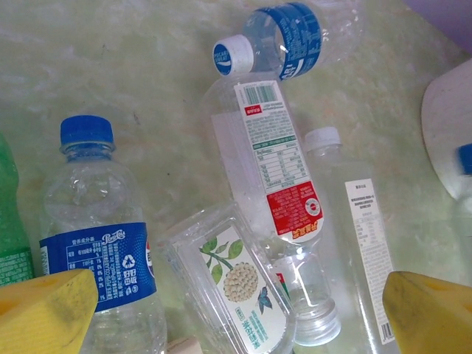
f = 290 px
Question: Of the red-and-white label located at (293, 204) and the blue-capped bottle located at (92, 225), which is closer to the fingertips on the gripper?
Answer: The blue-capped bottle.

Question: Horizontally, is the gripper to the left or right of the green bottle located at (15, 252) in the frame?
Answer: Right.

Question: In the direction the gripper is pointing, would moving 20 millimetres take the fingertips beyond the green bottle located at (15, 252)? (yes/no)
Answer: No.

